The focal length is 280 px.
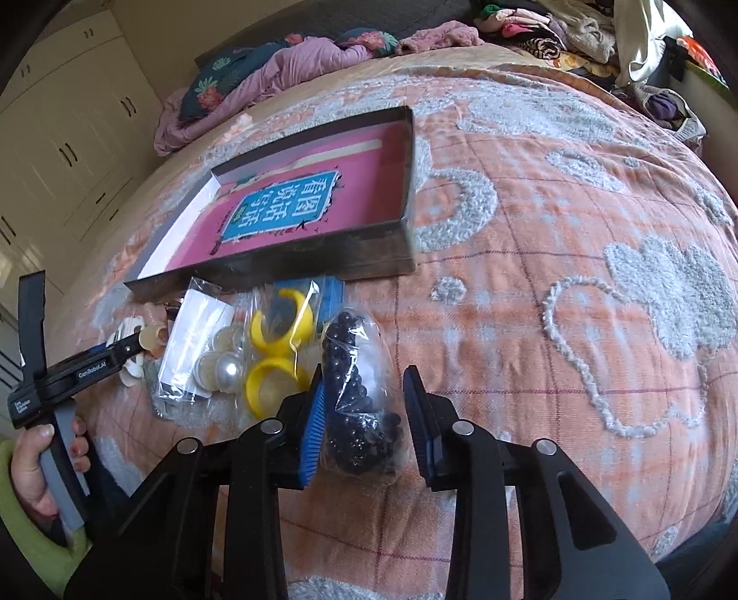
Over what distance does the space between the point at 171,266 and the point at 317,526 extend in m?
0.31

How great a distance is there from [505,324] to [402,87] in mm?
577

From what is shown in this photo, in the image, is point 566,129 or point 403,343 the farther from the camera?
point 566,129

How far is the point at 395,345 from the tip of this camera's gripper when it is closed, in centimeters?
2.7

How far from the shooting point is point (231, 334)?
0.16 meters

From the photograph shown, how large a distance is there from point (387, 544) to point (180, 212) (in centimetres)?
40.4

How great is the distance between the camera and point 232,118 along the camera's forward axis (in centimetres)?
111.0

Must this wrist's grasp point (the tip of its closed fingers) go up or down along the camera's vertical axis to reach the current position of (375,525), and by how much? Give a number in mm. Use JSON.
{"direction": "down", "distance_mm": 62}

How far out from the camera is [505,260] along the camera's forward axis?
0.484 feet

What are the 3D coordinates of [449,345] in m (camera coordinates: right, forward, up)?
(0.041, 0.136, -0.021)

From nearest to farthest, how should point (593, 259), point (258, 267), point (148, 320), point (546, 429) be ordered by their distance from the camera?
point (546, 429) → point (593, 259) → point (258, 267) → point (148, 320)

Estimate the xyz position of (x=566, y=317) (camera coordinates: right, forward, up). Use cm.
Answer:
(10.1, 11.8, -0.7)

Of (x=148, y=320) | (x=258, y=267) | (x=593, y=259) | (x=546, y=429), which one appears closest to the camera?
(x=546, y=429)

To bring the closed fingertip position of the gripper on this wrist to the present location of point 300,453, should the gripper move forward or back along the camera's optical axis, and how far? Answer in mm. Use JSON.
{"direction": "back", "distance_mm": 59}

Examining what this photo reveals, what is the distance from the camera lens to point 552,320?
0.12m

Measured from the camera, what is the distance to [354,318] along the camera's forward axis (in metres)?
0.13

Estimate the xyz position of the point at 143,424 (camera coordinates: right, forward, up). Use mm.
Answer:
(-187, 166, -102)

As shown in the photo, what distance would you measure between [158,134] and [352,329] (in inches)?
75.99

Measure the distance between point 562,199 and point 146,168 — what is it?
2.90 m

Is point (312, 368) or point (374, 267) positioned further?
point (374, 267)

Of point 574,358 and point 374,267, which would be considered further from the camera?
point 374,267

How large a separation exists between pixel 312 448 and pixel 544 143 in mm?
310

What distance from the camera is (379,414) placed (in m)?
0.11

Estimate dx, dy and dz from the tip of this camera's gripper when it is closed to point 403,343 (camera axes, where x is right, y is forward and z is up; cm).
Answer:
(1.8, 1.7, 1.5)

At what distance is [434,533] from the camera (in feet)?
0.29

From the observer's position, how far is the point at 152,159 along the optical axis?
70.86 inches

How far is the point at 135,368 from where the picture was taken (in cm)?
19.2
